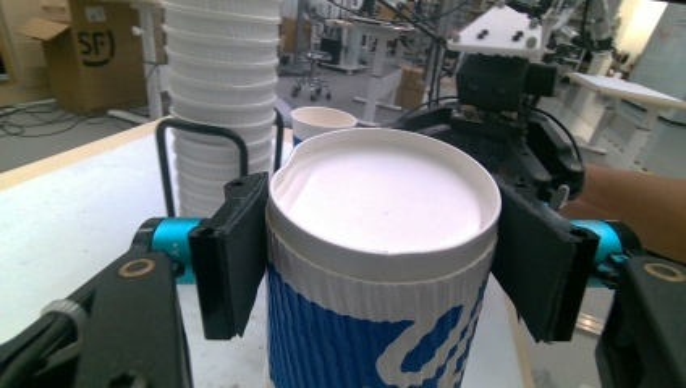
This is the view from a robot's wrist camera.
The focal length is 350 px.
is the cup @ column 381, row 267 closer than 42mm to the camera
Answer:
no
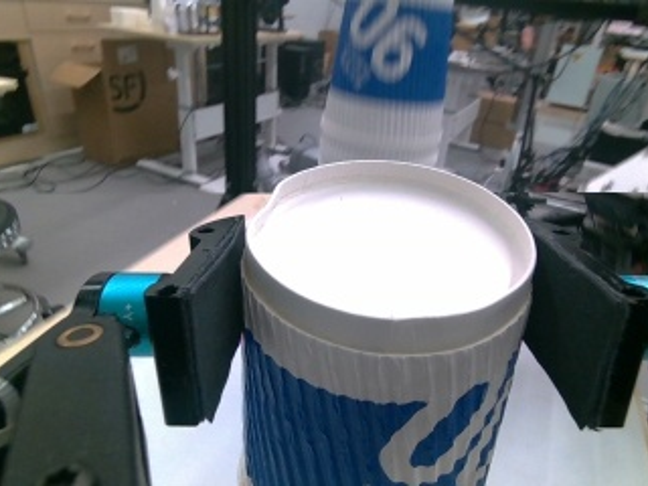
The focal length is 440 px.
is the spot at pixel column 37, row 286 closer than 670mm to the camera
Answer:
no
